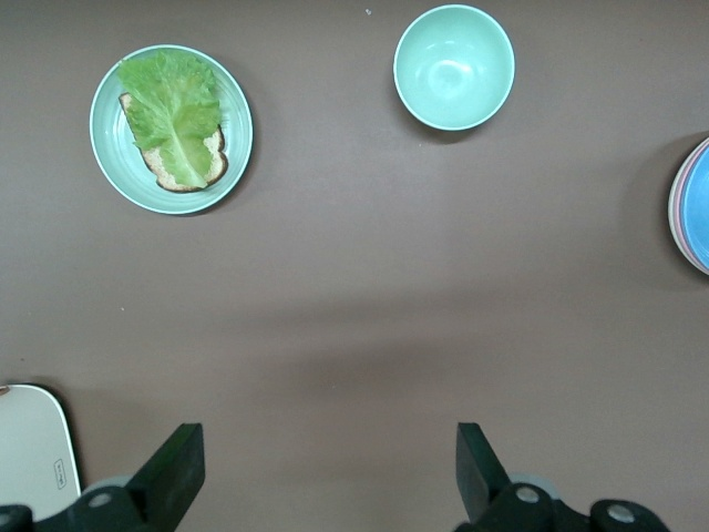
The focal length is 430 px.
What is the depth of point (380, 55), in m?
0.53
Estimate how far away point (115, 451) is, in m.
0.60
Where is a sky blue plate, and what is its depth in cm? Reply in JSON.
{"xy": [119, 157], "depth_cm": 53.3}
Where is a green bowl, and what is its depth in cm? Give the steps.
Position in the image: (454, 58)
Opposite edges: (393, 67), (514, 67)
Apparent span = 514 - 393 = 121 px
Physical span ≈ 13.5 cm
Distance from the camera = focal length × physical span / apparent span = 430 × 13.5 / 121 = 48.0 cm
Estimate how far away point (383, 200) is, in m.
0.55
